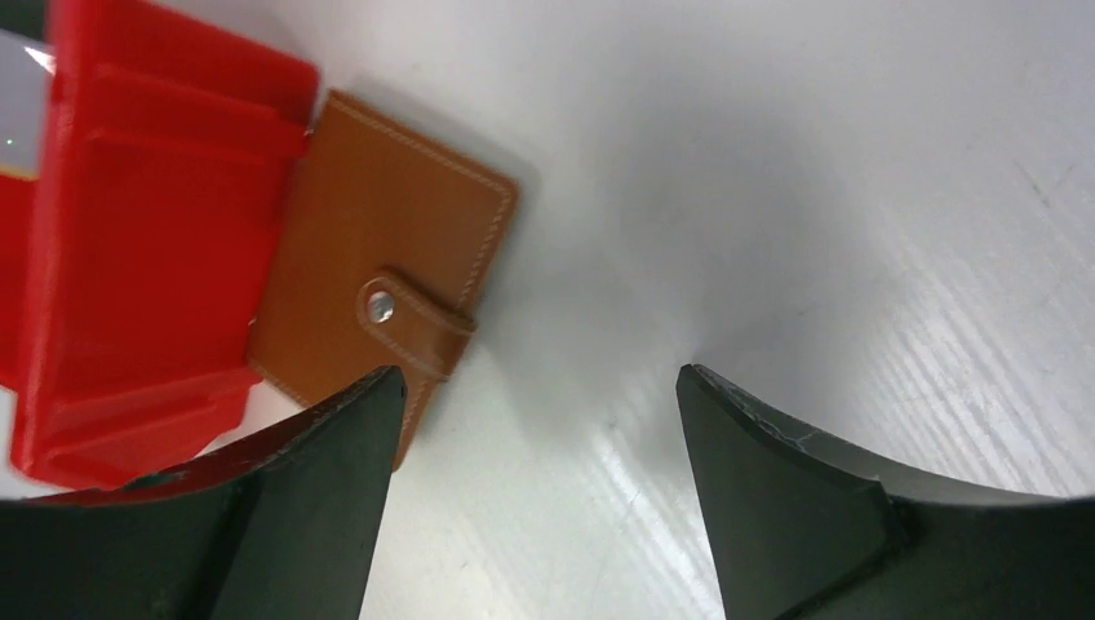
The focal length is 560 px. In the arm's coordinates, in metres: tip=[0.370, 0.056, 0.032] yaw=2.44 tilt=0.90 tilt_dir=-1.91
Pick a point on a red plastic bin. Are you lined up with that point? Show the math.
Red plastic bin: at (180, 102)
Where the gripper would land, going straight down: (568, 363)
Error right in the picture ~ -0.094 m
Error up in the picture ~ 0.074 m
Picture right, in the arm's axes = (cos(yaw), sin(yaw)) = (cos(2.44), sin(2.44)) = (-0.764, 0.645)
Picture up, in the arm's axes = (-sin(yaw), cos(yaw)) = (-0.645, -0.764)
Move = error right * picture right + error up * picture up = -0.094 * (-0.764, 0.645) + 0.074 * (-0.645, -0.764) = (0.024, -0.117) m
New position = tip + move = (0.370, 0.056) + (0.024, -0.117) = (0.394, -0.061) m
Length of the move = sqrt(0.024**2 + (-0.117)**2) = 0.119 m
Lined up (within 0.02 m)? 0.119 >= 0.02, so no
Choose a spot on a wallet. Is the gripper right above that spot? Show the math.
Wallet: at (397, 207)
Where the gripper would land, going straight down: (568, 363)
Error right in the picture ~ -0.051 m
Error up in the picture ~ 0.047 m
Picture right, in the arm's axes = (cos(yaw), sin(yaw)) = (cos(2.44), sin(2.44)) = (-0.764, 0.645)
Picture up, in the arm's axes = (-sin(yaw), cos(yaw)) = (-0.645, -0.764)
Move = error right * picture right + error up * picture up = -0.051 * (-0.764, 0.645) + 0.047 * (-0.645, -0.764) = (0.009, -0.069) m
New position = tip + move = (0.370, 0.056) + (0.009, -0.069) = (0.379, -0.013) m
Length of the move = sqrt(0.009**2 + (-0.069)**2) = 0.070 m
Lined up (within 0.02 m)? 0.070 >= 0.02, so no
